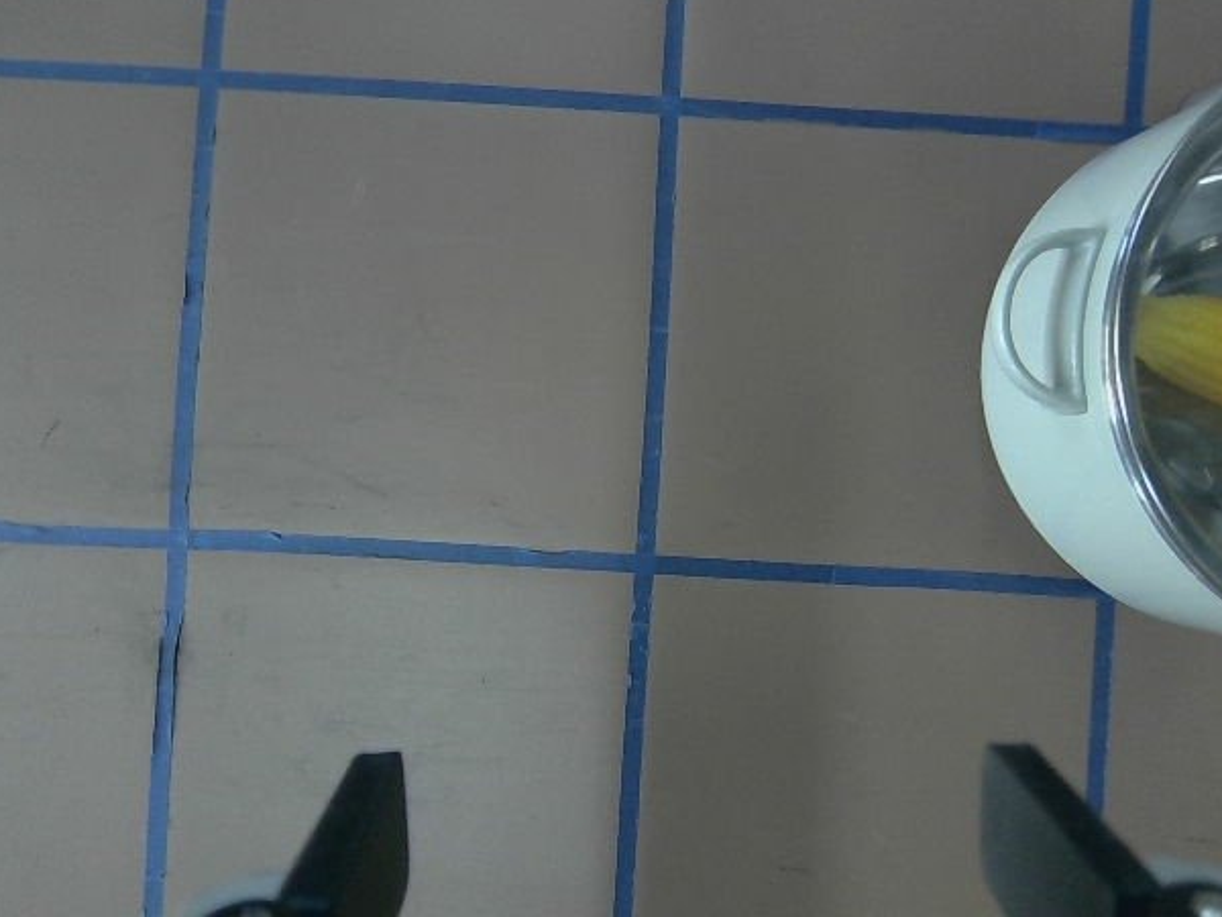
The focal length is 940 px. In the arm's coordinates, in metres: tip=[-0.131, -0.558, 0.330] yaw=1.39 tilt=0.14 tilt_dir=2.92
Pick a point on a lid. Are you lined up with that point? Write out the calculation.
Lid: pixel (1184, 294)
Where the gripper would land: (634, 563)
Offset right in the image ≈ 0.256 m
Offset up in the image ≈ 0.127 m
Image right, in the arm's axes = (cos(yaw), sin(yaw)) = (cos(1.39), sin(1.39)) = (0.180, 0.984)
Image up, in the arm's axes = (-sin(yaw), cos(yaw)) = (-0.984, 0.180)
Move = offset right × image right + offset up × image up = 0.256 × (0.180, 0.984) + 0.127 × (-0.984, 0.180) = (-0.079, 0.275) m
Target = tip + move = (-0.131, -0.558) + (-0.079, 0.275) = (-0.210, -0.283) m
Length of the move = √((-0.079)² + 0.275²) = 0.286 m
Lined up (within 0.02 m)? 0.286 ≥ 0.02, so no
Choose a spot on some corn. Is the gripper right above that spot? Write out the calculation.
Corn: pixel (1198, 341)
Where the gripper would land: (634, 563)
Offset right in the image ≈ 0.244 m
Offset up in the image ≈ 0.101 m
Image right, in the arm's axes = (cos(yaw), sin(yaw)) = (cos(1.39), sin(1.39)) = (0.180, 0.984)
Image up, in the arm's axes = (-sin(yaw), cos(yaw)) = (-0.984, 0.180)
Move = offset right × image right + offset up × image up = 0.244 × (0.180, 0.984) + 0.101 × (-0.984, 0.180) = (-0.055, 0.258) m
Target = tip + move = (-0.131, -0.558) + (-0.055, 0.258) = (-0.186, -0.300) m
Length of the move = √((-0.055)² + 0.258²) = 0.264 m
Lined up (within 0.02 m)? 0.264 ≥ 0.02, so no
